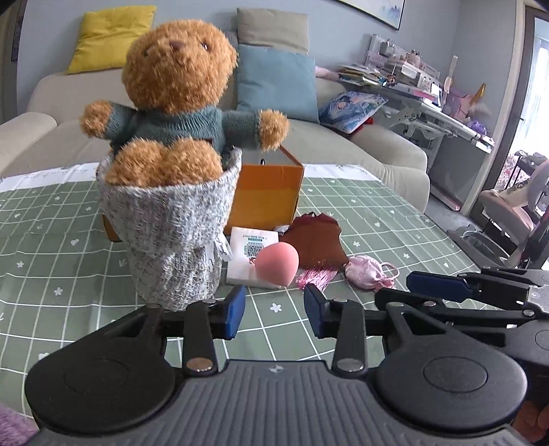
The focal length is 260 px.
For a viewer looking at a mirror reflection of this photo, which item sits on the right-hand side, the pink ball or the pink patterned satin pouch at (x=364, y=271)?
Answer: The pink ball
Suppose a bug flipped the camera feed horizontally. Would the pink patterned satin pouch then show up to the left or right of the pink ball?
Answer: Left
